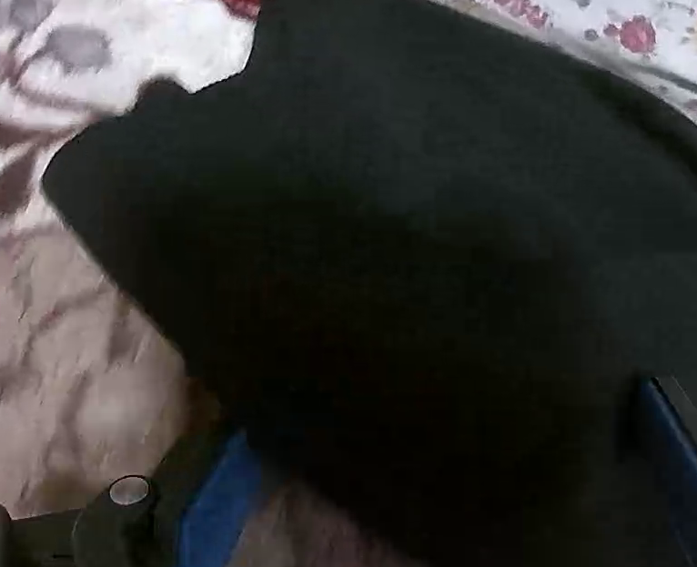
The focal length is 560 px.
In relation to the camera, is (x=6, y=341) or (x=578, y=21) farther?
(x=578, y=21)

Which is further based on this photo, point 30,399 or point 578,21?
point 578,21

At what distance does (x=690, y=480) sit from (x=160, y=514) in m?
0.09

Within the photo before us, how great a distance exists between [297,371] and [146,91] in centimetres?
10.8

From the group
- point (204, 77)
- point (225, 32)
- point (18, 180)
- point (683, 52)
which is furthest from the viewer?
point (683, 52)

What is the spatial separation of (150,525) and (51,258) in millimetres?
78

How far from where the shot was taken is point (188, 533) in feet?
0.25

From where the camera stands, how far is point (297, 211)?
13.6cm

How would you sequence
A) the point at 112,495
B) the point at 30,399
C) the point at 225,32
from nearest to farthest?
the point at 112,495 → the point at 30,399 → the point at 225,32

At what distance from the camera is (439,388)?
12.2 cm

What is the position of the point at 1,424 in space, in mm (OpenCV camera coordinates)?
(-78, 31, 103)

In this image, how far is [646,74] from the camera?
0.30 m

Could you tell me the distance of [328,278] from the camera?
0.424 feet

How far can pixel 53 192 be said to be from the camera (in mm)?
137

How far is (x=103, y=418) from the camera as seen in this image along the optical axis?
112 mm

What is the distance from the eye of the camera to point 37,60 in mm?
158

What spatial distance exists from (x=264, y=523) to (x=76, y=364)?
0.05 metres

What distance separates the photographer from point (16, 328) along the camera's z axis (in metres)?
0.12

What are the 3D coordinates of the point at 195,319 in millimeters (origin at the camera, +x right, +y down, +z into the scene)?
(-36, 9, 128)

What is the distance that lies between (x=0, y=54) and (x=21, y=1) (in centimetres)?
2.6

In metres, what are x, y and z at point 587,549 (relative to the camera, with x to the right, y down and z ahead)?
(0.053, 0.065, 0.114)

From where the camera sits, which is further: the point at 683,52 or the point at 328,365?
the point at 683,52

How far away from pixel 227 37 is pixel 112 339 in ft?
0.44
